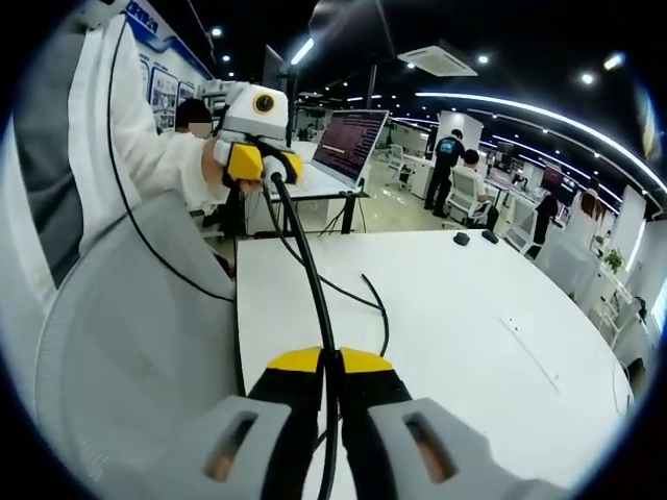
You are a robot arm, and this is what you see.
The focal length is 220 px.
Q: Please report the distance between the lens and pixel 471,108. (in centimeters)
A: 395.9 cm.
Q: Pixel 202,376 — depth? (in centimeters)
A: 22.0 cm.
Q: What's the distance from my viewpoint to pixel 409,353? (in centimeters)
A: 34.2 cm.
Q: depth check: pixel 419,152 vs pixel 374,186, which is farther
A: Pixel 419,152.
